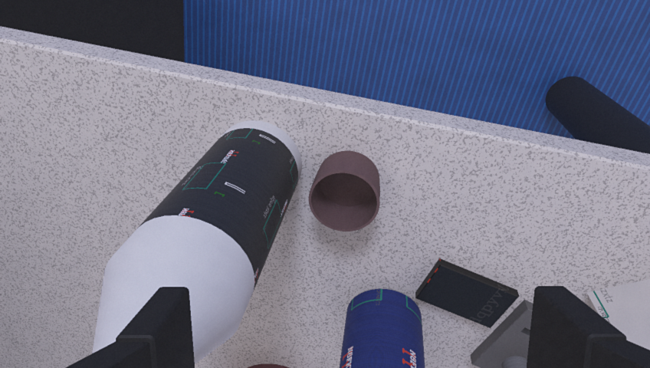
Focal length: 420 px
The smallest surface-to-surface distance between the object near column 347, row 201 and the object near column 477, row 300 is 77 mm.
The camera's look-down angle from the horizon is 59 degrees.
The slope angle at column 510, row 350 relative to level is 0 degrees.
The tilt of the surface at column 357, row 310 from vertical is 0 degrees.
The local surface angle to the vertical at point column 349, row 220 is 1 degree.
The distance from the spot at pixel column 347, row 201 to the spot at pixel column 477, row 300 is 138 mm.
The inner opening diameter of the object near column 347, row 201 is 45 mm.
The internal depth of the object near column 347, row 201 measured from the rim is 29 mm.
